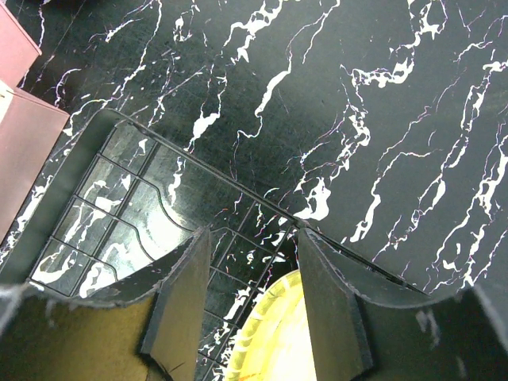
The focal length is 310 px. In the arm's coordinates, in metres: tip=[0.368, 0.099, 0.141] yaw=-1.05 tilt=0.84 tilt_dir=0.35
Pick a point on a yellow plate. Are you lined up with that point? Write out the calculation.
Yellow plate: pixel (270, 334)
Going straight down, the gripper lands at: (228, 209)
Gap right in the image ≈ 0.029 m
Gap up in the image ≈ -0.100 m
Image right, in the arm's axes = (cos(yaw), sin(yaw)) = (cos(-1.05), sin(-1.05)) = (0.498, -0.867)
Image up, in the arm's axes = (-sin(yaw), cos(yaw)) = (0.867, 0.498)
Move = gap right × image right + gap up × image up = 0.029 × (0.498, -0.867) + (-0.100) × (0.867, 0.498) = (-0.072, -0.075) m
Target = tip + move = (0.368, 0.099) + (-0.072, -0.075) = (0.296, 0.024) m
Length of the move = √((-0.072)² + (-0.075)²) = 0.104 m
Lined up (within 0.02 m)? 0.104 ≥ 0.02, so no
